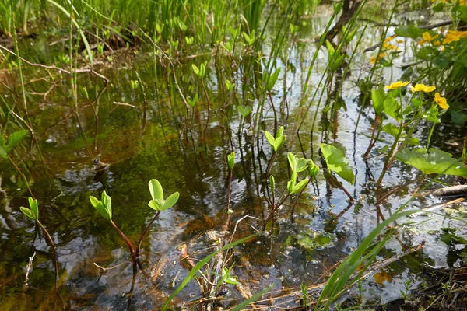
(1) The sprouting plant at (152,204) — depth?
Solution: 65 centimeters.
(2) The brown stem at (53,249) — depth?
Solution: 74 centimeters.
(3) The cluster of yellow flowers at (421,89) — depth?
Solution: 78 centimeters.
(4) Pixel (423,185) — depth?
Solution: 87 centimeters.
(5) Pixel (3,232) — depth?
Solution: 81 centimeters.
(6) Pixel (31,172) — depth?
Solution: 100 centimeters.
